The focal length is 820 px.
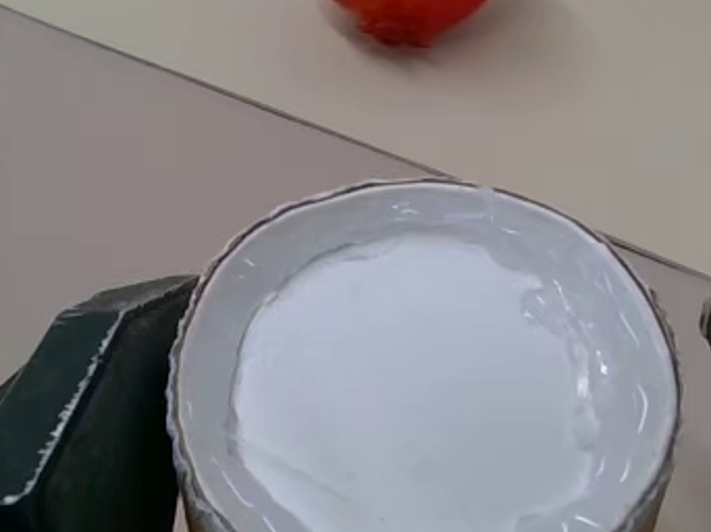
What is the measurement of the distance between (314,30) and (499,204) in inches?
7.82

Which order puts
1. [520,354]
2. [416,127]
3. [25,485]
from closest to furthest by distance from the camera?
1. [25,485]
2. [520,354]
3. [416,127]

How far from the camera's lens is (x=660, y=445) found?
7.4 cm

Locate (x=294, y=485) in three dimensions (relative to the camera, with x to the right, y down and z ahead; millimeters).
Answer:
(-5, 20, 74)

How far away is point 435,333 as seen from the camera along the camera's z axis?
85 mm

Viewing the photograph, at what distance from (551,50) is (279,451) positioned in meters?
0.22

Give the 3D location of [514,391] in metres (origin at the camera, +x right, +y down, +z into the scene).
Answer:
(0.016, 0.012, 0.080)

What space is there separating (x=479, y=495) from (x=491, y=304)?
2.1 centimetres

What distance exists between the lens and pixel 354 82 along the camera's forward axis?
0.26 meters

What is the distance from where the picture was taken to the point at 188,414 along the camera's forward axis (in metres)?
0.08

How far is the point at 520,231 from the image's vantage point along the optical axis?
9.1 centimetres

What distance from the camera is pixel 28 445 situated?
62 mm

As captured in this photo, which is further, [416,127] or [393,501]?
[416,127]

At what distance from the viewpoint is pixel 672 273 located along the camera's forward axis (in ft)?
0.65

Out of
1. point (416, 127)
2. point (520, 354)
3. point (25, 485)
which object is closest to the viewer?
point (25, 485)

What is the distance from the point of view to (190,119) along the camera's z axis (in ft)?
0.80

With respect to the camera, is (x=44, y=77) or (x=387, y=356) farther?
(x=44, y=77)

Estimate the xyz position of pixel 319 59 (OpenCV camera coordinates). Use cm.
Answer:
(-1.1, -6.6, 26.4)

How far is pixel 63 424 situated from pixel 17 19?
25.3cm

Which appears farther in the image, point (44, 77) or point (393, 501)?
point (44, 77)

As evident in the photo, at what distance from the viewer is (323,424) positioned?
7.8cm

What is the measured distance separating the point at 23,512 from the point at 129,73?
0.22 metres

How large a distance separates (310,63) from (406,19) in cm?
3.5
